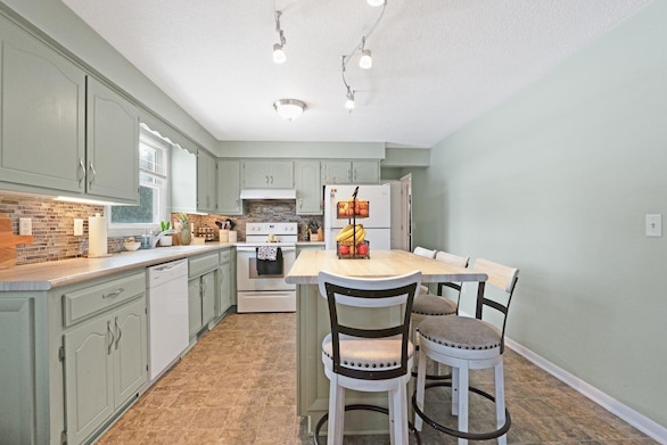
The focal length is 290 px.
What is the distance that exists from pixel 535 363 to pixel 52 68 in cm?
375

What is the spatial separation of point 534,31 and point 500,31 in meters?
0.21

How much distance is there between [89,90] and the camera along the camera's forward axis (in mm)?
1773

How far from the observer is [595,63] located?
193 centimetres

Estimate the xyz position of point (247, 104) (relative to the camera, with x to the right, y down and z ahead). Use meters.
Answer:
(-0.84, -1.15, 2.85)

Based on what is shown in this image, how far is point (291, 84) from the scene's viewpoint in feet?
8.12

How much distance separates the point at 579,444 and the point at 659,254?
1.08 m

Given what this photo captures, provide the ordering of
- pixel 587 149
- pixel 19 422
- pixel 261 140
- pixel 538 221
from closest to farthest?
pixel 19 422 → pixel 587 149 → pixel 538 221 → pixel 261 140

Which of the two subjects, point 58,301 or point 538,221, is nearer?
point 58,301

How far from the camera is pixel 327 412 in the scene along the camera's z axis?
1494 mm

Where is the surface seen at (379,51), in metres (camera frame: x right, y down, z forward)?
(0.31, -1.17, 2.03)

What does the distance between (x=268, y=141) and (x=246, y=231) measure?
133cm

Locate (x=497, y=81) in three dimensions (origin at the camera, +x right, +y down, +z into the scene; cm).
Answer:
(136, -117, 246)

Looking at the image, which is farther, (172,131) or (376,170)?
(376,170)

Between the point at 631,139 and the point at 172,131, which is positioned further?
the point at 172,131

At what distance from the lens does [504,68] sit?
226 cm

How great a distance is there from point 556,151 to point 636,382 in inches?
61.1

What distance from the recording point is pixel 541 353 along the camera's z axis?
2299 mm

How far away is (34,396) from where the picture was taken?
1.18 m

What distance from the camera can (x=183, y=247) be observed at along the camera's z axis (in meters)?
3.01

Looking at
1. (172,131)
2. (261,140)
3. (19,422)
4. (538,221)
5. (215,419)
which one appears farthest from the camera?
(261,140)

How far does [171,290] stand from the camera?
2204mm

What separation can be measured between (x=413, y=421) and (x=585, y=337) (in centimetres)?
135
